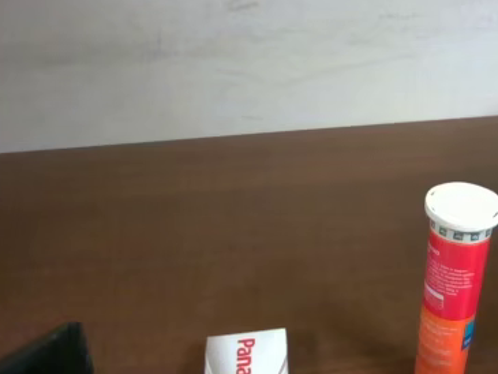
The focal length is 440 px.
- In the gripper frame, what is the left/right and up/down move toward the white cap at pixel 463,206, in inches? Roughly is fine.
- right: 3 in; down: 1 in
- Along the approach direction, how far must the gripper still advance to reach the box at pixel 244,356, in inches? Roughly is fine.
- approximately 5 in
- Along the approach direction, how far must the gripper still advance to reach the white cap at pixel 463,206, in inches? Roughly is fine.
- approximately 4 in
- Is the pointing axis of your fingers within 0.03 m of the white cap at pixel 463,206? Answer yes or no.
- no
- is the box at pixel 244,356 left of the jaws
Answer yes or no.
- yes
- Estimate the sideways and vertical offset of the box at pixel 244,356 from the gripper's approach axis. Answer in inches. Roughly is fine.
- left: 1 in; down: 5 in
